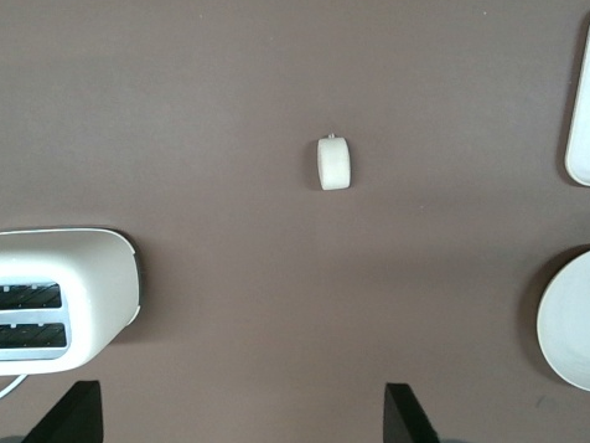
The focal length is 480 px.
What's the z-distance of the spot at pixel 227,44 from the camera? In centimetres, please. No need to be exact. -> About 59 cm.
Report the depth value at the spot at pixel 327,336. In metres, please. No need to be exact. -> About 0.65 m.
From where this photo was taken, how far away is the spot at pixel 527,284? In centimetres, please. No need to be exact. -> About 64 cm.
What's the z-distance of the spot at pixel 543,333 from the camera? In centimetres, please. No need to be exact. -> About 63 cm.
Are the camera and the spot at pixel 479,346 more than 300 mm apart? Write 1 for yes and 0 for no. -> 1
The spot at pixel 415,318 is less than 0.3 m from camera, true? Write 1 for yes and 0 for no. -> 0
